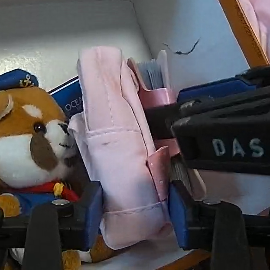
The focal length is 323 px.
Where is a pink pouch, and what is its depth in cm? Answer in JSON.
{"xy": [123, 143], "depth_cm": 16.1}
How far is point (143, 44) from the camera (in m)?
0.303
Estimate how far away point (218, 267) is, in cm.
6.5
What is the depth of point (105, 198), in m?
0.151
